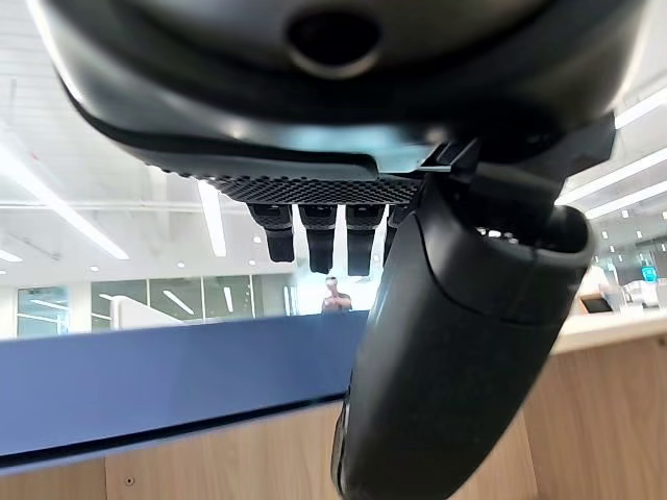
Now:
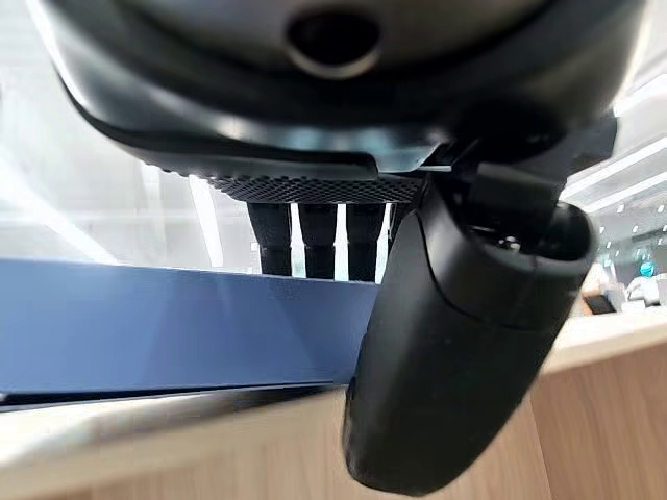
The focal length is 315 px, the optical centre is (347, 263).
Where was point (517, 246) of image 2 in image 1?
on the gripper
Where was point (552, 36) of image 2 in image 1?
on the gripper
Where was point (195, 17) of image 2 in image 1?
on the gripper
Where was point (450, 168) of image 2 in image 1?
on the gripper
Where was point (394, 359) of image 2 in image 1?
on the gripper
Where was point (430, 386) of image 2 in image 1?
on the gripper
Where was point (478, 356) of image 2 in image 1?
on the gripper
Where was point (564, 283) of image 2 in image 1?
on the gripper
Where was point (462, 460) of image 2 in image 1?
on the gripper
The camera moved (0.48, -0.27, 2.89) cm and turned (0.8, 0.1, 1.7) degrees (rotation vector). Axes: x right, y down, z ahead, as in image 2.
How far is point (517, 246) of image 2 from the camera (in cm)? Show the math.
Match in image 1: it moves with the camera, so can't triangulate
Depth ≈ 5.5 cm
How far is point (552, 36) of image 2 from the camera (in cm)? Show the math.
Match in image 1: it moves with the camera, so can't triangulate
Depth ≈ 4.0 cm
